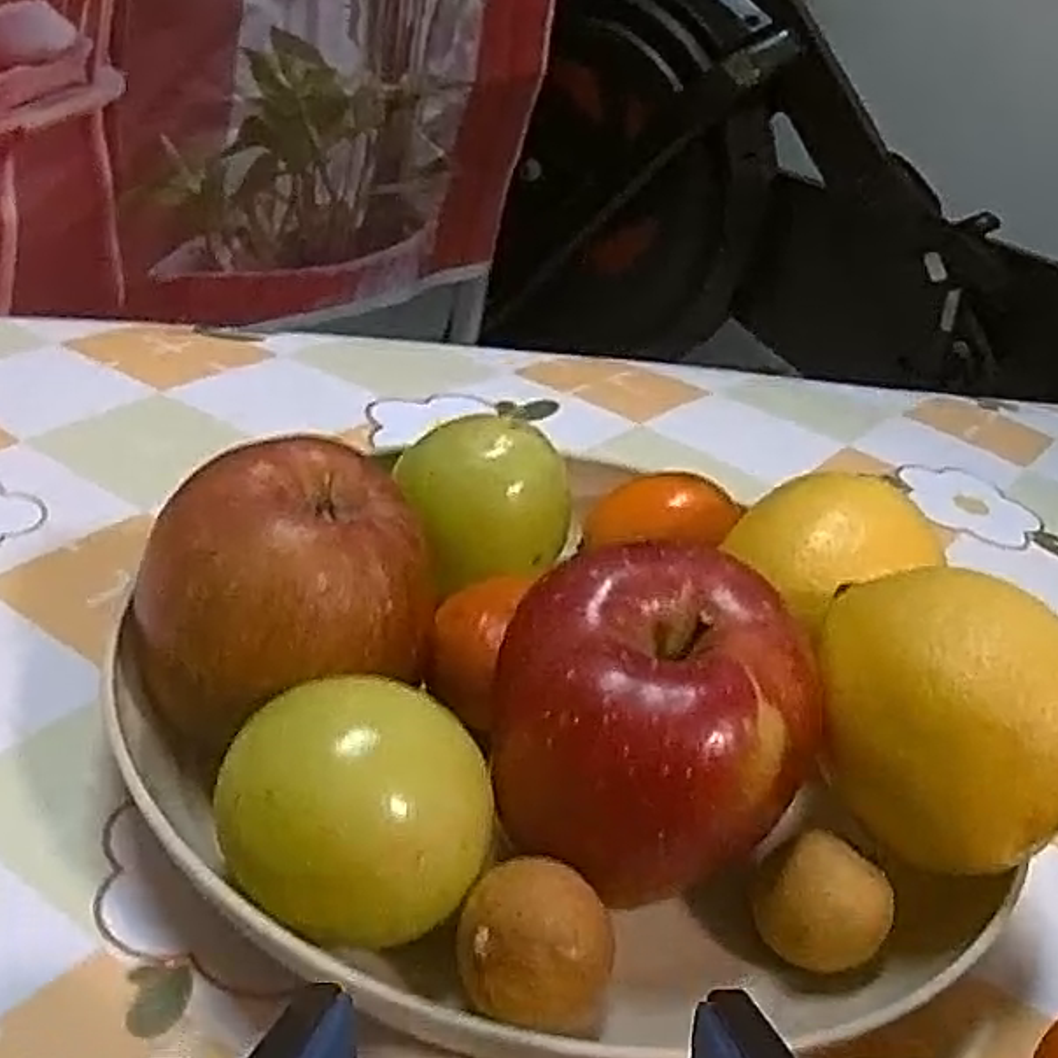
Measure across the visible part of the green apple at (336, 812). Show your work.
True size ~ 4.6 cm
Edge pixels: (214, 812), (493, 812)
Size in the image = 493 - 214 = 279 px
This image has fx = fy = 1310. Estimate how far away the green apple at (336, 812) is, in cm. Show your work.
Distance = focal length * true size / size in the image = 1310 * 4.6 / 279 = 21.6 cm
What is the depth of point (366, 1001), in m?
0.20
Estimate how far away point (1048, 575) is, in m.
0.40
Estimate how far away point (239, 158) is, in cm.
100.9
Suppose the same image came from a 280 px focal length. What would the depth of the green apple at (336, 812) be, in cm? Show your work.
Distance = focal length * true size / size in the image = 280 * 4.6 / 279 = 4.6 cm
